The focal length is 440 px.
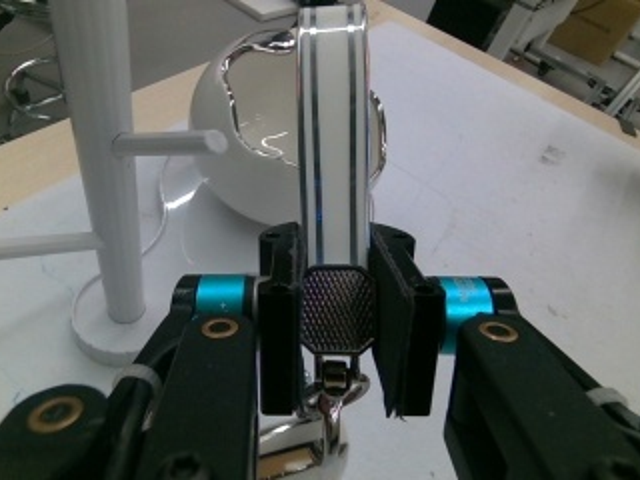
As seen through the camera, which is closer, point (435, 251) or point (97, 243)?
point (97, 243)

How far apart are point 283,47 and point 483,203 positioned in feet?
0.816

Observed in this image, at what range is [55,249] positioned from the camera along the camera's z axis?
0.158 m

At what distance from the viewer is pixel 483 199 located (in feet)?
1.405

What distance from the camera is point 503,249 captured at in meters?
0.387

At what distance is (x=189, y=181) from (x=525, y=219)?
31.3 centimetres

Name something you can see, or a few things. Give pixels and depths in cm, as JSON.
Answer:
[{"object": "metal clasp", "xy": [331, 387], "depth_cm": 9.0}]

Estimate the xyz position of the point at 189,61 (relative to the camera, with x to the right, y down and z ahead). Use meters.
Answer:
(-0.536, -0.731, 1.734)

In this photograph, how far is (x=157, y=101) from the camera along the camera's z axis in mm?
408

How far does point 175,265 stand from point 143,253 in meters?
0.021

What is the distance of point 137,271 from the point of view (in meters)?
0.207

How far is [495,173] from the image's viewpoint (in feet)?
1.526

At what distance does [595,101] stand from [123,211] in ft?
9.284

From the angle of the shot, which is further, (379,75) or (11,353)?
(379,75)

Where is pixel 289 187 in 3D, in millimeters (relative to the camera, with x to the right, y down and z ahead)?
(-18, -30, 244)

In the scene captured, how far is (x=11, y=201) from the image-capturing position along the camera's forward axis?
0.294m

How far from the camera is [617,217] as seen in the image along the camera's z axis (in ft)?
1.559

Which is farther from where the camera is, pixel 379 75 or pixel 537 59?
pixel 537 59
